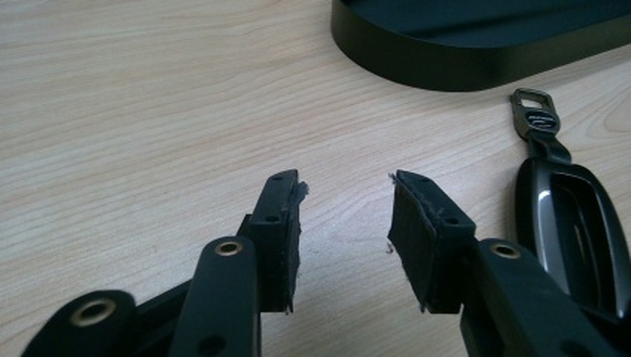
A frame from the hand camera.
Depth estimate for the black car key fob near (570, 223), please.
a) 0.369 m
b) 0.133 m
c) 0.615 m
d) 0.221 m
Answer: b
Tell me the distance from the viewpoint to point (356, 295).
a) 0.230 m
b) 0.127 m
Answer: b
Compute the depth of point (395, 52) in camera coordinates.
a) 0.193 m
b) 0.351 m
Answer: a
How far is point (110, 281) from where the picture was taken?
a) 0.058 m
b) 0.127 m
Answer: b
Say whether point (363, 240) is located less than 0.2 m from the camera that shot this.
a) Yes
b) No
Answer: a
